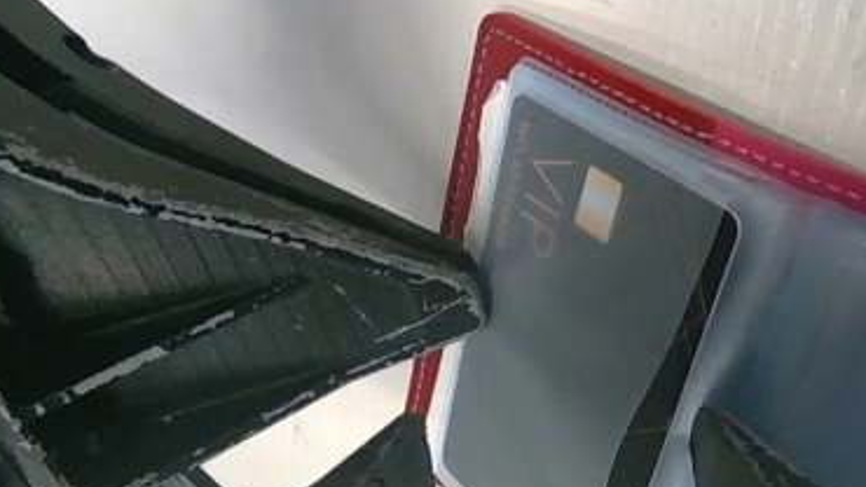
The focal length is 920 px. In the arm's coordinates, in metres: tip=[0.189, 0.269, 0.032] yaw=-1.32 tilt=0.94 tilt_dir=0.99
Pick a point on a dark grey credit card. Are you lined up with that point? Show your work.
Dark grey credit card: pixel (605, 256)
Spot straight below the gripper: (619, 412)
Gap right in the image ≈ -0.004 m
Gap up in the image ≈ 0.027 m
Image right, in the arm's axes = (cos(yaw), sin(yaw)) = (cos(-1.32), sin(-1.32)) = (0.248, -0.969)
Image up, in the arm's axes = (-sin(yaw), cos(yaw)) = (0.969, 0.248)
Move = gap right * image right + gap up * image up = -0.004 * (0.248, -0.969) + 0.027 * (0.969, 0.248) = (0.025, 0.011) m
Target = tip + move = (0.189, 0.269) + (0.025, 0.011) = (0.214, 0.280) m
Length of the move = sqrt(0.025^2 + 0.011^2) = 0.027 m
Lined up (within 0.02 m)? 0.027 >= 0.02, so no
